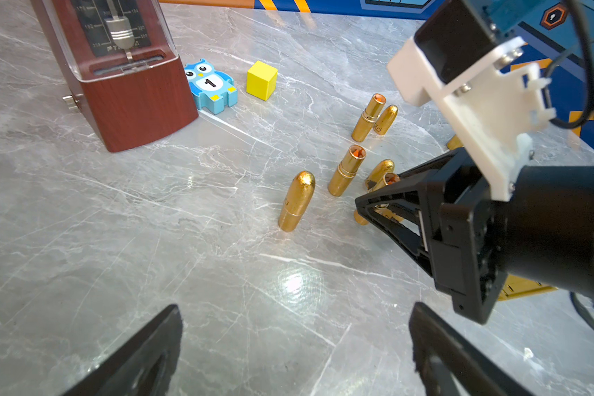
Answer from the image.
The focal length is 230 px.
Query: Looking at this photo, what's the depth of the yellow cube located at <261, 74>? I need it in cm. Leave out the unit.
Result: 28.9
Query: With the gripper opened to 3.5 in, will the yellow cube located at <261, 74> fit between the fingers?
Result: Yes.
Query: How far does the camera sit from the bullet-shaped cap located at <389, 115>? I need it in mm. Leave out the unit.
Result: 306
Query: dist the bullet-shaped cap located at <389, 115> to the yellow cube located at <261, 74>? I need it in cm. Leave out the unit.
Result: 17.0
